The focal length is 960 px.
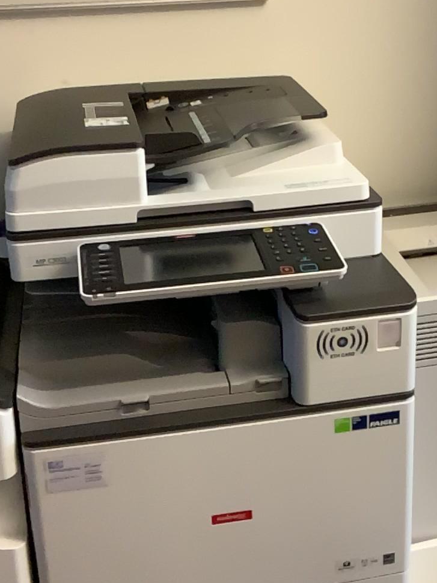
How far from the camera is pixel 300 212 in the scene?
1462 mm

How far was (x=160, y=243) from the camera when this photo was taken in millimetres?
1439

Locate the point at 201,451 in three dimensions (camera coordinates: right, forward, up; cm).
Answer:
(-2, 142, -23)

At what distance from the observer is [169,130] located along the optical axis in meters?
1.53

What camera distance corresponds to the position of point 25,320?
1559mm

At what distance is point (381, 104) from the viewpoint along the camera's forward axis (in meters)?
1.99

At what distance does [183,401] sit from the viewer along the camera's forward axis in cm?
141

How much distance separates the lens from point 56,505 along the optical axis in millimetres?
1418

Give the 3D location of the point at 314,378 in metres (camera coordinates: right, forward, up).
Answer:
(0.14, 1.40, -0.13)

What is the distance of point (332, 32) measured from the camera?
1.91 m

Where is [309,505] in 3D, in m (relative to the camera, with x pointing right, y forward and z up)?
(0.14, 1.48, -0.33)

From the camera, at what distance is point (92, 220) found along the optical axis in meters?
1.43
